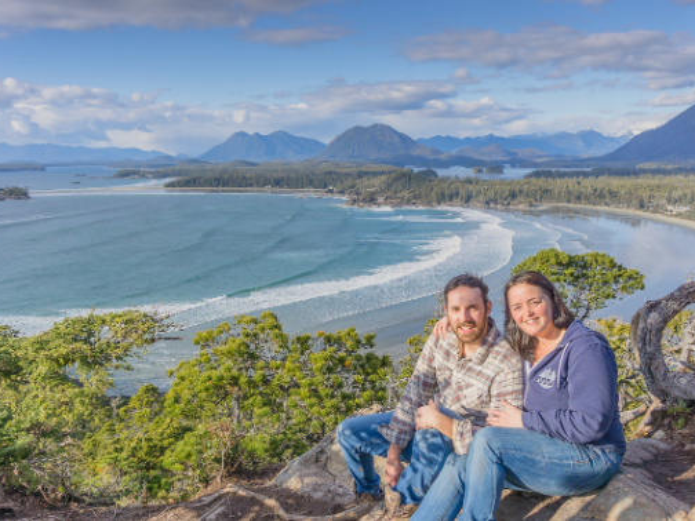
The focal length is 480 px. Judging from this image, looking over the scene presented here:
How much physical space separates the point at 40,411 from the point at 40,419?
1.41 feet

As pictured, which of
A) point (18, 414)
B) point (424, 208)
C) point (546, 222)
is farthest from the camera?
point (424, 208)

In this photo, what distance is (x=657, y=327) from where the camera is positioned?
160 inches

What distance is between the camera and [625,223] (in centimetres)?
6164

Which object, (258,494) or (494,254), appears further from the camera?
(494,254)

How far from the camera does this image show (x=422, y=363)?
3321 mm

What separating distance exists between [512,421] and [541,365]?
36 centimetres

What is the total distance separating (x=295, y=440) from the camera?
6.89m

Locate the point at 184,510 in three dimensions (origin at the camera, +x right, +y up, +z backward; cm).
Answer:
(-138, -211, -395)

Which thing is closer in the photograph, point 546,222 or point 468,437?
point 468,437

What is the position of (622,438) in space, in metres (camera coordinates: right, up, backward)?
(1.58, -1.03, -2.87)

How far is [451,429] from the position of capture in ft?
9.77

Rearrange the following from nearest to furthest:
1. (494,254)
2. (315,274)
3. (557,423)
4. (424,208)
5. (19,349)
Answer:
(557,423), (19,349), (315,274), (494,254), (424,208)

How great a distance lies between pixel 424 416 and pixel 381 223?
179 ft

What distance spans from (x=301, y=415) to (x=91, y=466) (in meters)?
3.24

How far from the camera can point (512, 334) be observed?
10.0 feet

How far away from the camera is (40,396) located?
22.3 feet

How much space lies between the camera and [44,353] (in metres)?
7.63

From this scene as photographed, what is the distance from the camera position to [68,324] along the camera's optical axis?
8.91 meters

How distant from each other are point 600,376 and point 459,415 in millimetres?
915

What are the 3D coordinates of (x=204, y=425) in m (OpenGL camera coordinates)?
(-1.89, -2.17, -6.19)

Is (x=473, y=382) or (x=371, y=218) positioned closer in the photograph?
(x=473, y=382)

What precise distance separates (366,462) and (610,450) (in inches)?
62.6
